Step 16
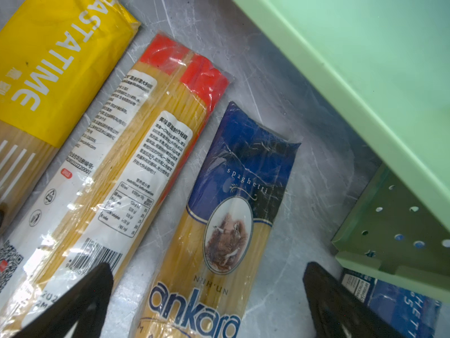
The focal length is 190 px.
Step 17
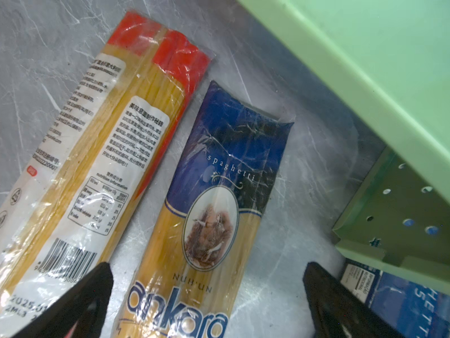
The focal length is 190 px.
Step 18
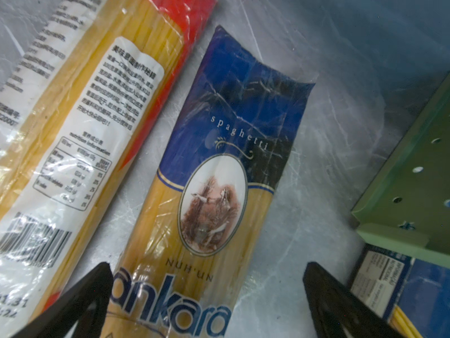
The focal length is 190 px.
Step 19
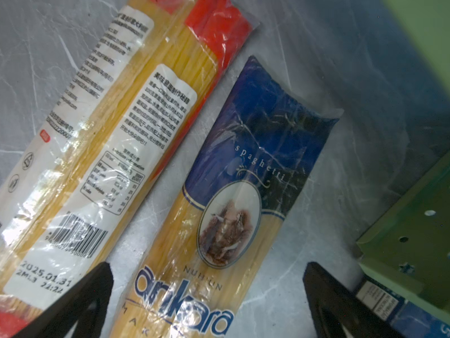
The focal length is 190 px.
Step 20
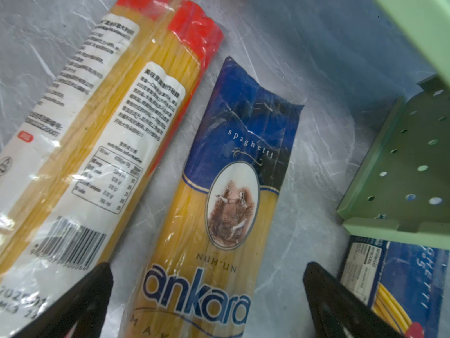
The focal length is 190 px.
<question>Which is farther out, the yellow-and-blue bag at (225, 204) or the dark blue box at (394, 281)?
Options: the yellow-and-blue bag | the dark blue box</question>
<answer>the dark blue box</answer>
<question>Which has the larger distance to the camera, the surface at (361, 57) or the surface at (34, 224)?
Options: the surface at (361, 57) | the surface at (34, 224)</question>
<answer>the surface at (361, 57)</answer>
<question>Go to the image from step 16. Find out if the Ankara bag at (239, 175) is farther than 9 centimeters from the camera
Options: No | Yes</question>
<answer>Yes</answer>
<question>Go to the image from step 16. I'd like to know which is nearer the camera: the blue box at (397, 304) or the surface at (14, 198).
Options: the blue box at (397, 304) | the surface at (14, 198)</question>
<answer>the surface at (14, 198)</answer>
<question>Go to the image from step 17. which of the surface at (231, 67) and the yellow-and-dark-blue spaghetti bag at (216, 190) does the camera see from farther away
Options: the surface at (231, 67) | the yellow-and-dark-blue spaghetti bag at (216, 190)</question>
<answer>the surface at (231, 67)</answer>
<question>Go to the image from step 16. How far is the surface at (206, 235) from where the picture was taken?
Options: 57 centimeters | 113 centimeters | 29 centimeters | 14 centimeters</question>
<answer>14 centimeters</answer>
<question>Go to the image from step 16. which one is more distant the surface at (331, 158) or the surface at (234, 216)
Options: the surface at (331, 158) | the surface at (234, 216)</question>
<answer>the surface at (331, 158)</answer>
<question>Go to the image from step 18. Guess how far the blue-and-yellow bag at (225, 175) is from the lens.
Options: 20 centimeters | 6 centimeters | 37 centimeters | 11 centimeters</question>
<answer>11 centimeters</answer>
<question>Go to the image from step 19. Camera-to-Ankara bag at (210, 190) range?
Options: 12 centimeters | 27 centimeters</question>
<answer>12 centimeters</answer>
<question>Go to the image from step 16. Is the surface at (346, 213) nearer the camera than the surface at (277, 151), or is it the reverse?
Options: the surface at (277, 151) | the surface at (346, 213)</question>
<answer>the surface at (277, 151)</answer>
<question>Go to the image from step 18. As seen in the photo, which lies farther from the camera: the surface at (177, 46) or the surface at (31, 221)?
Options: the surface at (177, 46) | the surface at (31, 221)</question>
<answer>the surface at (177, 46)</answer>
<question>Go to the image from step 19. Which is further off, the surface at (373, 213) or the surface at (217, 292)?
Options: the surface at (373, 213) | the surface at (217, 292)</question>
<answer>the surface at (373, 213)</answer>
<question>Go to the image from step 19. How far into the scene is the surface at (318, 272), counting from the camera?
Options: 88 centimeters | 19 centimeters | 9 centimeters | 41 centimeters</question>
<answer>9 centimeters</answer>
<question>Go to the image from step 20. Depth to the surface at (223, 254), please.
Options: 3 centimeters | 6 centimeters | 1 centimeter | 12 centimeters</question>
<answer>12 centimeters</answer>
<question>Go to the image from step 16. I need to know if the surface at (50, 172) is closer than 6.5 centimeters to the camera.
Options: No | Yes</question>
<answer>No</answer>
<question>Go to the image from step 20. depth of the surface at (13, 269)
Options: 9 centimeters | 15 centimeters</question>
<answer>9 centimeters</answer>
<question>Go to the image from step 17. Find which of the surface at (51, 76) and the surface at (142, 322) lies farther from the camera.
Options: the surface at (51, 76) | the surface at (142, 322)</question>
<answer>the surface at (51, 76)</answer>
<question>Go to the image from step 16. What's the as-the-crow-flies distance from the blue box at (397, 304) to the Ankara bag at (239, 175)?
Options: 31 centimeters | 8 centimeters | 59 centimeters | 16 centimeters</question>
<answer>16 centimeters</answer>
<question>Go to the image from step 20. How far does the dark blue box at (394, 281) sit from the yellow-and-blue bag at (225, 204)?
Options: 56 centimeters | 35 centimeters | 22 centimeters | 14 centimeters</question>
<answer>14 centimeters</answer>
